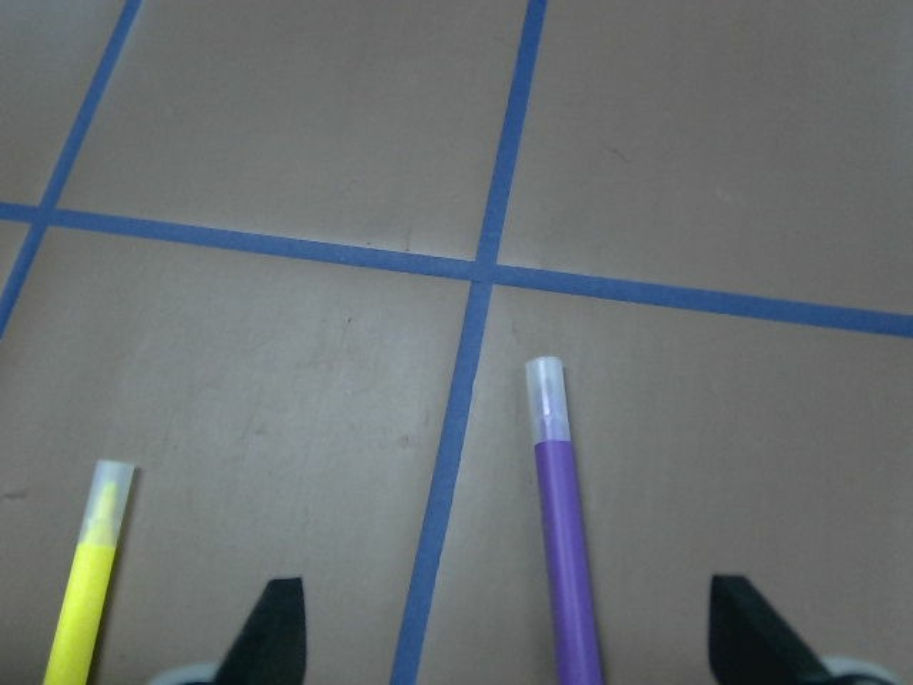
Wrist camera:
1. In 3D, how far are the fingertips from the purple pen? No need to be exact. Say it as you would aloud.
Ten centimetres.
